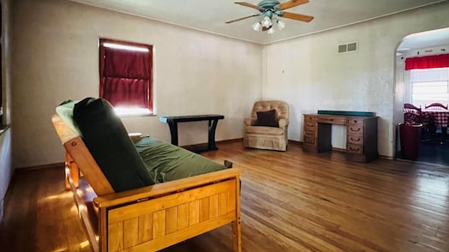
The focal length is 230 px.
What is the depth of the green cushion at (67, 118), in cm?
130.7
